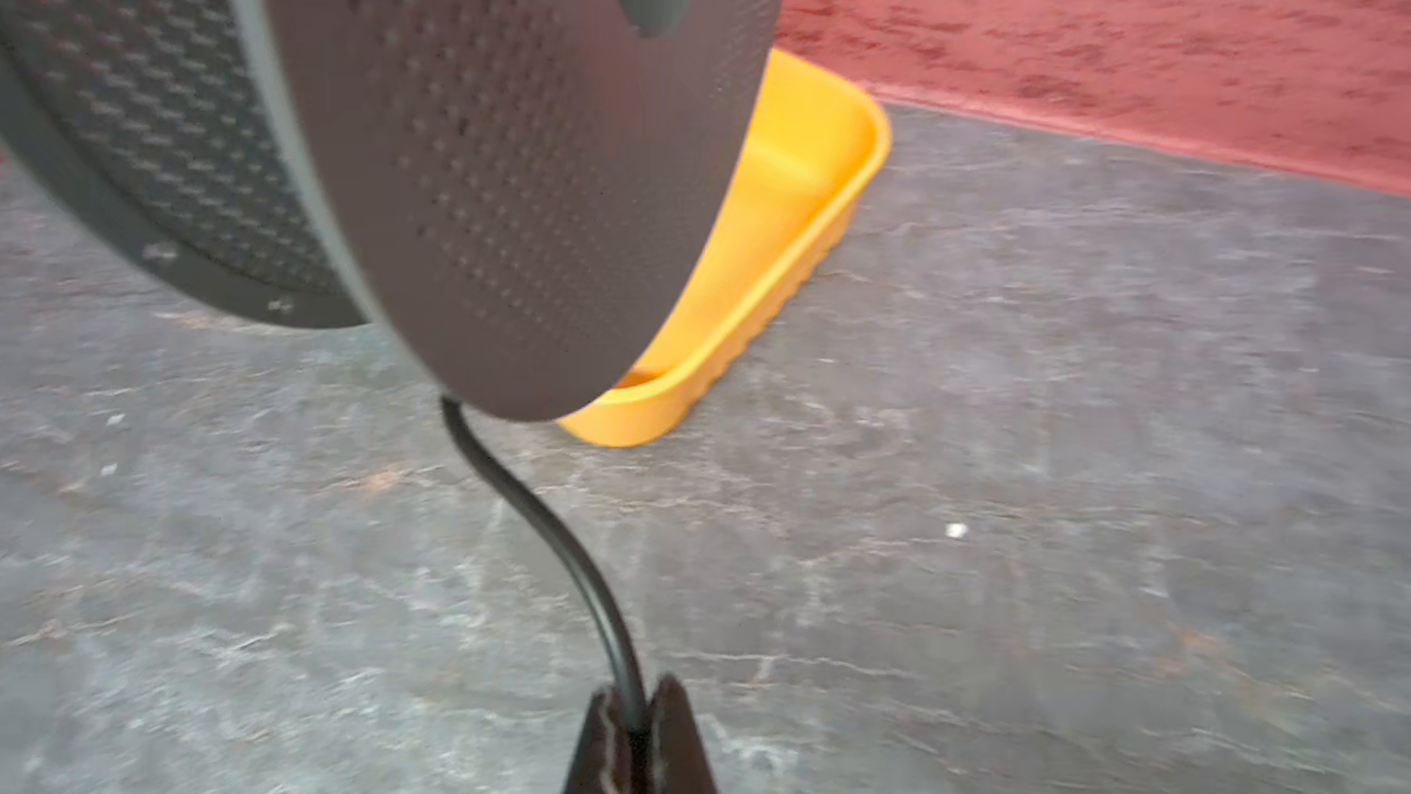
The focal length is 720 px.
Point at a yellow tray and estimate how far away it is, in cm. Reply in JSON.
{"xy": [818, 142], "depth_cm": 43.4}
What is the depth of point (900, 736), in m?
0.282
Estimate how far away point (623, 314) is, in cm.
13.5
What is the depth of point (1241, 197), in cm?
42.7
